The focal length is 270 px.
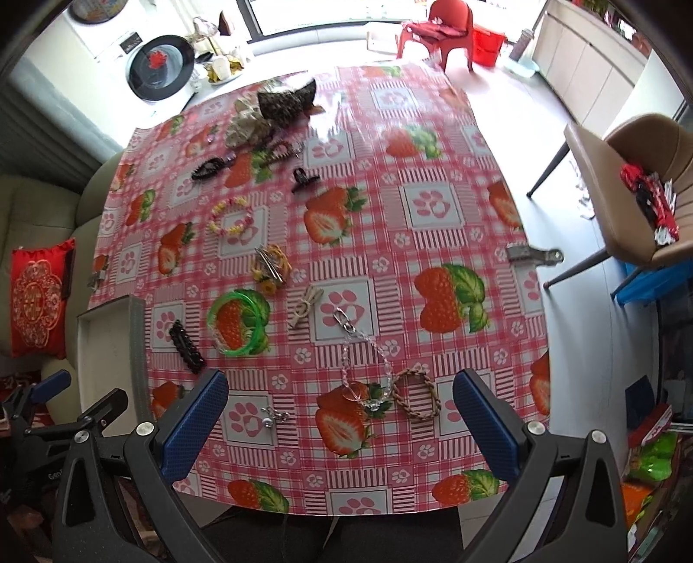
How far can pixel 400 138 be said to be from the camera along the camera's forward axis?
0.343m

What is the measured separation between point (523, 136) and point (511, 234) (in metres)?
1.211

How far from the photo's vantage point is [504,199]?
11.81 inches

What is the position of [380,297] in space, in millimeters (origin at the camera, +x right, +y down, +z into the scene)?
(45, 2, 292)

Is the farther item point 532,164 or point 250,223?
point 532,164

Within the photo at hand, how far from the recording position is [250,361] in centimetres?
29.5

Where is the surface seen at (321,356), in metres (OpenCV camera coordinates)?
(-0.020, 0.066, 0.285)

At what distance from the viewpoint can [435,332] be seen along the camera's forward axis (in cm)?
27.4

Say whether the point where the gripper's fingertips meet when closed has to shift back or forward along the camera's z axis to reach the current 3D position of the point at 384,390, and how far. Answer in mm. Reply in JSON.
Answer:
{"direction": "forward", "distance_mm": 139}

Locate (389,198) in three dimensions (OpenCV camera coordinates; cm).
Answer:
(6.3, -12.4, 32.0)

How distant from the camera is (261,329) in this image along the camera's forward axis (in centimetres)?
30.0

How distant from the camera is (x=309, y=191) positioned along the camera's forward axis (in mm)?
339

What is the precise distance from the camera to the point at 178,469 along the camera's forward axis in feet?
0.209

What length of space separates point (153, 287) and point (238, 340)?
0.610ft

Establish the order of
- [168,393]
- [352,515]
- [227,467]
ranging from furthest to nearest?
[168,393]
[227,467]
[352,515]

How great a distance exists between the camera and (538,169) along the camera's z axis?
87.7cm

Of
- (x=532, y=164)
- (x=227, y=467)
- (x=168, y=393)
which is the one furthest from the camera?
(x=532, y=164)

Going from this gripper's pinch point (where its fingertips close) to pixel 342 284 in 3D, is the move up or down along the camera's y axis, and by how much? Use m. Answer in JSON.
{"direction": "up", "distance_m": 0.049}

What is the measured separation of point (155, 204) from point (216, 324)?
0.945ft

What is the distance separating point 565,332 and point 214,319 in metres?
1.068

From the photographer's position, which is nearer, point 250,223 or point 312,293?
point 312,293

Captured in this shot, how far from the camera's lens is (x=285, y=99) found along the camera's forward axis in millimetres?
359

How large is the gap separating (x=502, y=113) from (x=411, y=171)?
51.36 inches

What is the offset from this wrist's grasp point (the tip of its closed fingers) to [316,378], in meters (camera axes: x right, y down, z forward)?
(-0.026, 0.053, 0.151)

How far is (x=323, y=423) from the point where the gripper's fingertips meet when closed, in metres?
0.172

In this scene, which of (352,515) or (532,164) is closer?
(352,515)

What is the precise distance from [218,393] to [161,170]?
1.749 feet
